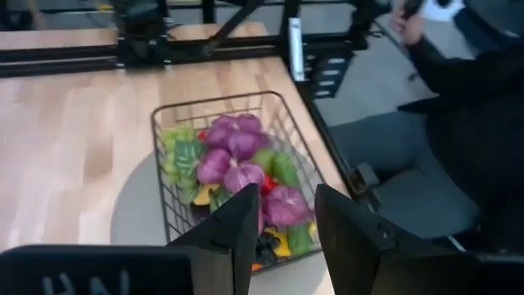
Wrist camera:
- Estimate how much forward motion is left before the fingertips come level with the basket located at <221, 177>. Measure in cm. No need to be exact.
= 22
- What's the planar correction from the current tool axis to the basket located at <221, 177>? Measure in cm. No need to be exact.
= left by 7, down by 10
